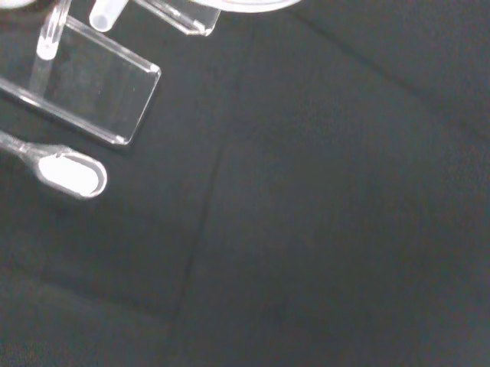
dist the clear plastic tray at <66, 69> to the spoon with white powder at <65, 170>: 0.10 m
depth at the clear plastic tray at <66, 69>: 0.44 m
